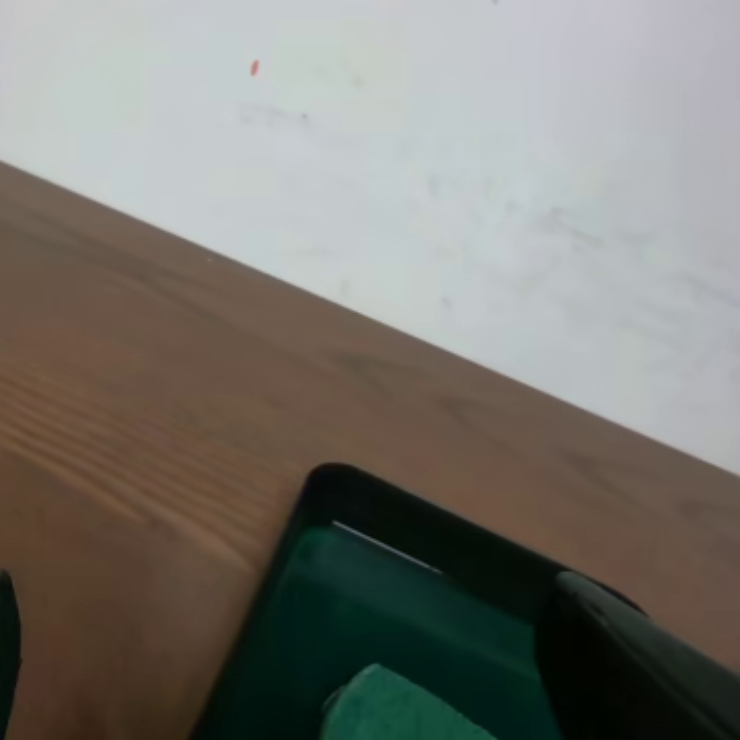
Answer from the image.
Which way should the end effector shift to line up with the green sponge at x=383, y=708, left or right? right
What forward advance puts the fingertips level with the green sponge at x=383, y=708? 0.098 metres
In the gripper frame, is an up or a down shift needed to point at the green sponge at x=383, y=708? down
